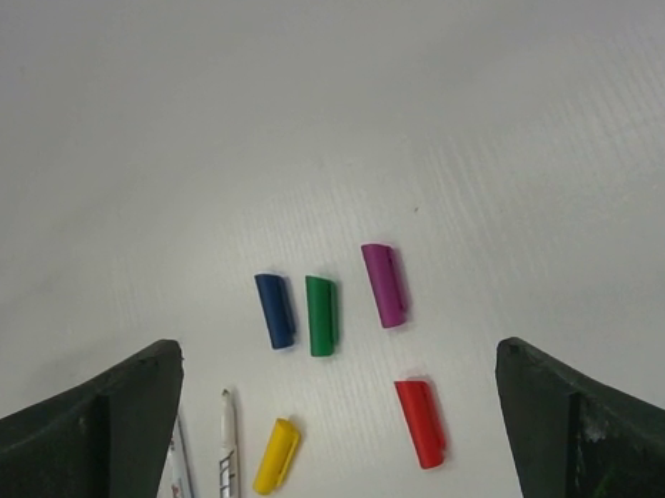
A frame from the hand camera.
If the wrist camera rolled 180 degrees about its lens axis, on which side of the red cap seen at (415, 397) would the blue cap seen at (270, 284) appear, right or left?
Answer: Right.
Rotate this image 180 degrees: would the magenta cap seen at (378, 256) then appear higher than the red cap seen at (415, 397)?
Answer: No.
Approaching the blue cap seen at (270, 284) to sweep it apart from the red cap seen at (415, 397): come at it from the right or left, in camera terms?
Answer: Right.
